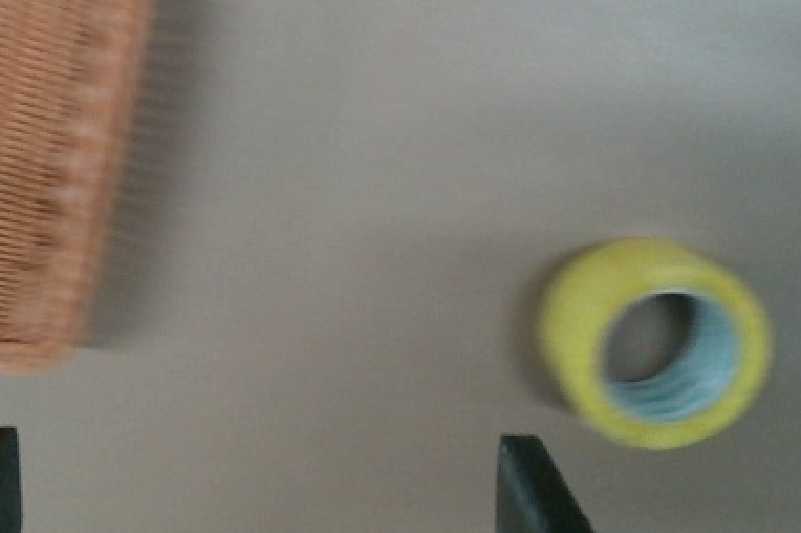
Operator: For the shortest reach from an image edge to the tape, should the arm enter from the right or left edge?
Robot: right
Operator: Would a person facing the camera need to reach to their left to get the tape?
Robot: yes
